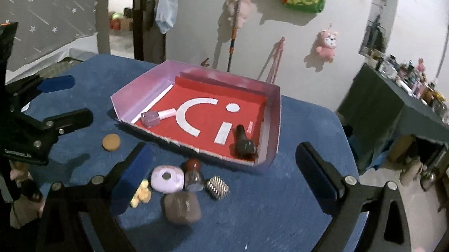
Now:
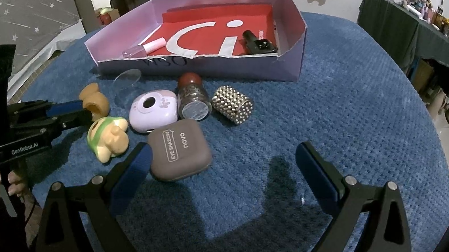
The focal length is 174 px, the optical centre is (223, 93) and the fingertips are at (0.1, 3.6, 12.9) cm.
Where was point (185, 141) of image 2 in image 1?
[188, 207]
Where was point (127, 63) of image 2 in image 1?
[148, 133]
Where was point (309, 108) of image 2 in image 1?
[264, 197]
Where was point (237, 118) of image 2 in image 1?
[220, 198]
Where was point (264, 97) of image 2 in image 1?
[238, 184]
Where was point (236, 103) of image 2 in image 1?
[220, 190]
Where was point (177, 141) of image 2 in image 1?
[183, 205]
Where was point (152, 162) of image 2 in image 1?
[166, 213]
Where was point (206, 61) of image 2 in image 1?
[207, 155]
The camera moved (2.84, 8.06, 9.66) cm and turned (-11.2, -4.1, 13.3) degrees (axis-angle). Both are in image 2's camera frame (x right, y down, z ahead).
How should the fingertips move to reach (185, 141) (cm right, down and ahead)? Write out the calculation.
Match in image 1: (188, 207)
Lens distortion: noticeable, but triangulation still works here
Corrected for the turn = (188, 207) rotated by (11.2, 4.1, -13.3) degrees = (224, 166)
Disparity in x = 224 - 185 = 39 px
Pixels from centre = 224 - 223 = 1 px
Depth = (focal length * move right - pixels from centre * move ahead) / disparity = (174 * 2.84 - 1 * 9.66) / 39 = (494.16 - 9.66) / 39 = 484.5 / 39 = 12.4 cm
Right of the camera: about -2.8 cm
Down from the camera: about 3.6 cm
From the fingertips = (right, down, depth) - fingertips = (-2.8, 3.6, 12.4) - (0.1, 3.6, 12.9) = (-2.9, 0.0, -0.5) cm
If I closed now, would that point be between the fingertips? maybe
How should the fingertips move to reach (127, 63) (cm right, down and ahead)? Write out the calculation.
Match in image 1: (148, 133)
Lens distortion: too large to triangulate
Estimated depth: about 20.3 cm
Right of the camera: about -12.7 cm
Down from the camera: about -4.1 cm
From the fingertips = (right, down, depth) - fingertips = (-12.7, -4.1, 20.3) - (0.1, 3.6, 12.9) = (-12.8, -7.7, 7.4) cm
If I closed now, would that point be between the fingertips? no
